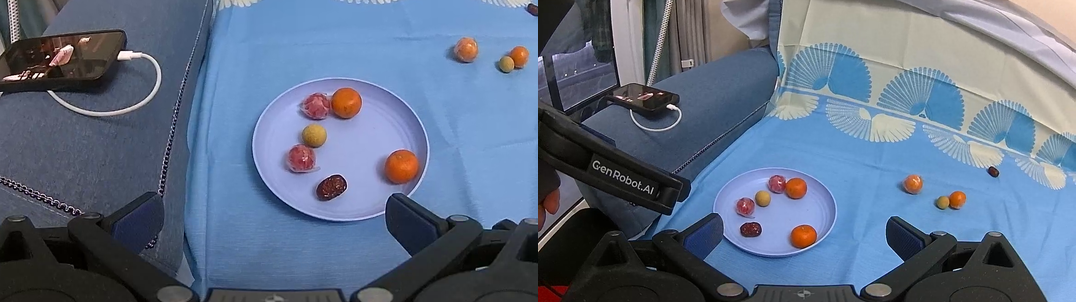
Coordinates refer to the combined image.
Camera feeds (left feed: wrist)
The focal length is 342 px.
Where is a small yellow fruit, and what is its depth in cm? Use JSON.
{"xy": [314, 135], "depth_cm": 38.7}
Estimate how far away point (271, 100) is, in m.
0.46
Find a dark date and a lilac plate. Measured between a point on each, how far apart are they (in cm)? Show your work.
Dark date: pixel (332, 186), depth ≈ 34.1 cm
Lilac plate: pixel (402, 124), depth ≈ 39.9 cm
Difference in the image plane ≈ 11.5 cm
Depth difference = 39.9 - 34.1 = 5.8 cm
Distance = sqrt(difference in the image plane^2 + depth difference^2) = sqrt(11.5^2 + 5.8^2) = 12.9 cm
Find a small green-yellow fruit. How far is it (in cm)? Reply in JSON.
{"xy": [506, 63], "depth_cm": 44.4}
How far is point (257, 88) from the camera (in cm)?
47.1
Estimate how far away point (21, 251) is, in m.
0.07
